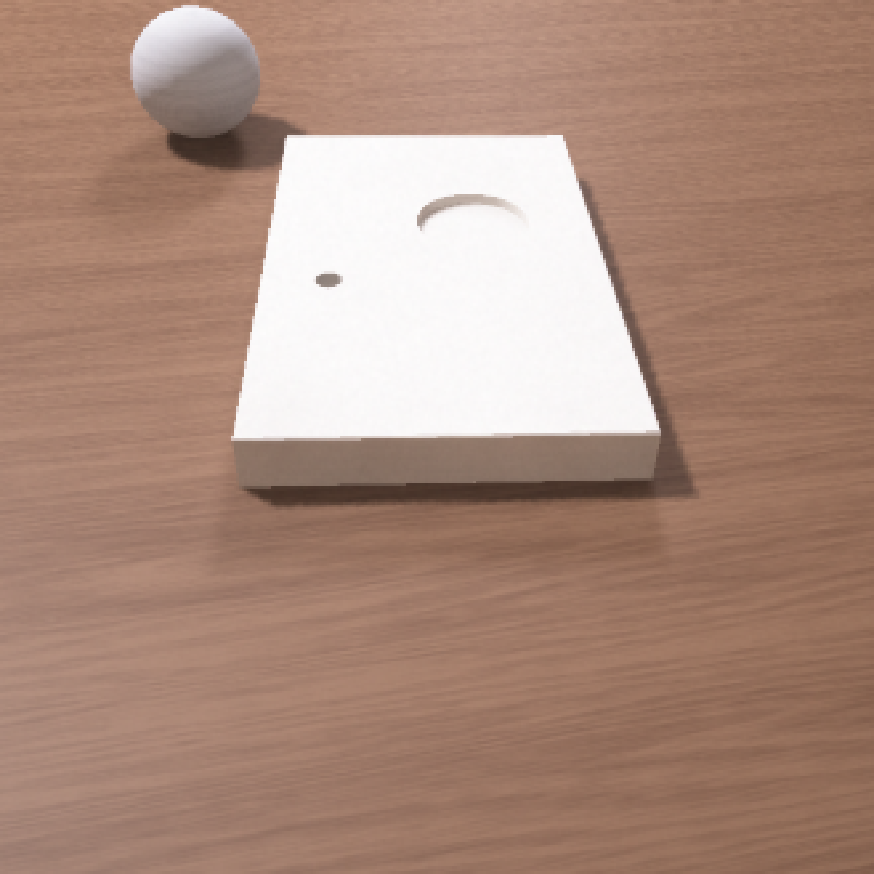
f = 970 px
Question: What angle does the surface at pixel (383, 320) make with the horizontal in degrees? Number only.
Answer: 0

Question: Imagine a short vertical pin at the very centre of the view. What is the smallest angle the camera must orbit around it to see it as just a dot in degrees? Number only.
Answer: 47

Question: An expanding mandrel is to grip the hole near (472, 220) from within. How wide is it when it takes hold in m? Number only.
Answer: 0.035

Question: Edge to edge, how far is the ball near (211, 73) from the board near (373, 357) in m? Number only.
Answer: 0.029

